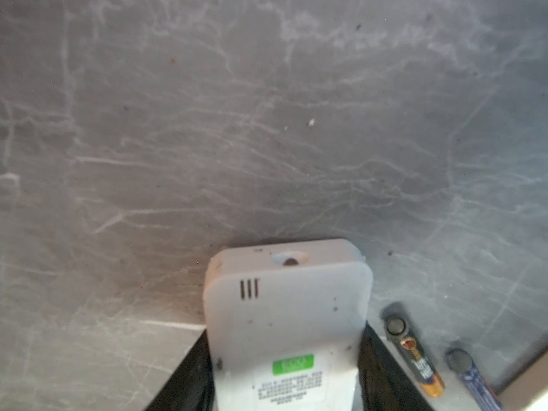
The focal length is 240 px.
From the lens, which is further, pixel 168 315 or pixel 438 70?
pixel 168 315

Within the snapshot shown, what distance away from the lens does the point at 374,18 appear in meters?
0.064

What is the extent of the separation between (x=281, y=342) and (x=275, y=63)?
0.082 m

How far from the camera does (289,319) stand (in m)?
0.078

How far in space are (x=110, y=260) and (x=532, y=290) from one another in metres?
0.172

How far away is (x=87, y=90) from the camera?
0.245 ft

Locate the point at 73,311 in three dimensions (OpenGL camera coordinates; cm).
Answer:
(-8.4, -4.1, -10.6)

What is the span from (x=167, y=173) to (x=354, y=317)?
7.8 centimetres

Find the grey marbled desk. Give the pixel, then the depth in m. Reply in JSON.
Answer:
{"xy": [287, 123], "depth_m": 0.075}

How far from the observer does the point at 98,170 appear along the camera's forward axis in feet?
0.274

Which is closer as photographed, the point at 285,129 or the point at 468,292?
the point at 285,129

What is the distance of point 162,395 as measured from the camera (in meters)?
0.065

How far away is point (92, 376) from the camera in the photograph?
4.78 inches

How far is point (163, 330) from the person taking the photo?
109 mm

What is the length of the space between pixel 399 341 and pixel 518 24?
0.107 metres

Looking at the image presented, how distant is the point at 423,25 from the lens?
0.210 feet

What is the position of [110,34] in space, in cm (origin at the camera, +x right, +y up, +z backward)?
(-4.5, 4.4, -6.9)
